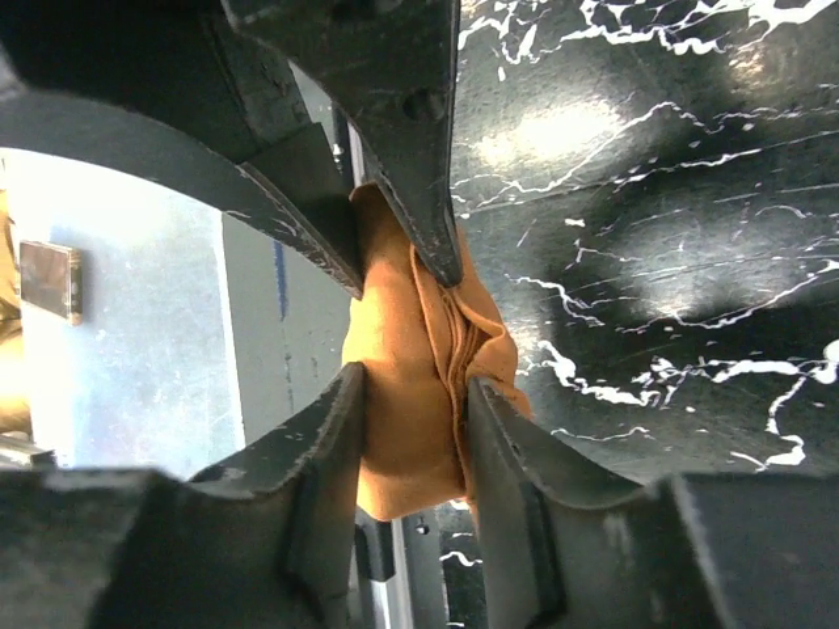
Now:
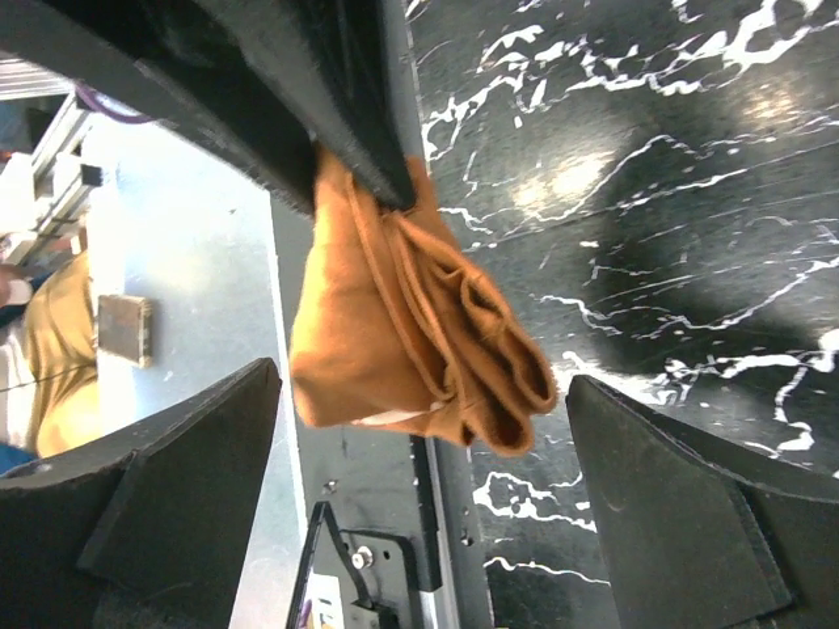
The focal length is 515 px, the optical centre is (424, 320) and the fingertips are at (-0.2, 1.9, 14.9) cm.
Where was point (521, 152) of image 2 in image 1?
[503, 110]
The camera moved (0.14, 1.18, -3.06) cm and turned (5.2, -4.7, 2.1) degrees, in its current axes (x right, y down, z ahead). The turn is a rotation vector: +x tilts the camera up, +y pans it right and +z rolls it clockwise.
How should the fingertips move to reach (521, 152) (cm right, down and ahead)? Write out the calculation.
Match in image 1: (503, 110)
Lens distortion: small
With the camera's turn undone = (503, 110) rotated by (-5.2, 4.7, -2.1) degrees = (537, 157)
Shift in x = 537 - 521 = 16 px
Pixels from centre = 537 - 424 = 113 px
Depth = (focal length * move right - pixels from centre * move ahead) / shift = (515 * 0.14 - 113 * (-3.06)) / 16 = (72.1 - (-345.78)) / 16 = 417.88 / 16 = 26.1 cm
Right of the camera = (x - centre x) * depth / focal length = (521 - 424) * 26.1 / 515 = 4.9 cm
Down from the camera = (y - centre y) * depth / focal length = (152 - 320) * 26.1 / 515 = -8.5 cm
Offset = (right, down, depth) - fingertips = (4.9, -8.5, 26.1) - (-0.2, 1.9, 14.9) = (5.1, -10.4, 11.2) cm
If I closed now, would that point be between the fingertips? no
